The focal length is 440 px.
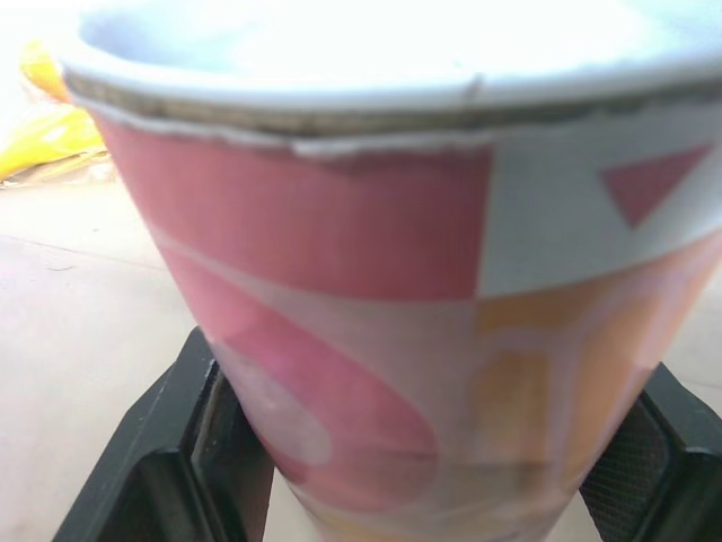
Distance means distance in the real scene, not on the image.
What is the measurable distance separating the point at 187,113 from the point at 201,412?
0.127ft

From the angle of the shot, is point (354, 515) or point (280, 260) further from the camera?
point (354, 515)

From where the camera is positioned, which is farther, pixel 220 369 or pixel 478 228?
pixel 220 369

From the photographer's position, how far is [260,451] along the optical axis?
6.9 cm

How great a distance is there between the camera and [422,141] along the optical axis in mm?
36

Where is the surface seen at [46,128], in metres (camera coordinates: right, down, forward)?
(-0.216, -0.101, 0.301)

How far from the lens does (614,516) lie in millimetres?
67

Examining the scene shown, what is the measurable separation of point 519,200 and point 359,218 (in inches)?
0.58

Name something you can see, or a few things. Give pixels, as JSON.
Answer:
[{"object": "tube", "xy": [372, 282]}]

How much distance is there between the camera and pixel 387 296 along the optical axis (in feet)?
0.148

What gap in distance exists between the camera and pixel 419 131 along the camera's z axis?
4.0 centimetres

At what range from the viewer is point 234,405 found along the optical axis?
65 mm

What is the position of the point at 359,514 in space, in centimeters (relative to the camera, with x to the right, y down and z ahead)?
(0.0, 3.5, 6.4)

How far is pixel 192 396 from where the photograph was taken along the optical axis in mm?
61

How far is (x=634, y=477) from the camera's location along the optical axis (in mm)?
64

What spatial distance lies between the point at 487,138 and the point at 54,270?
0.800 ft

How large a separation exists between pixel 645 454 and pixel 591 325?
2.7 cm

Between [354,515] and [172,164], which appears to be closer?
[172,164]
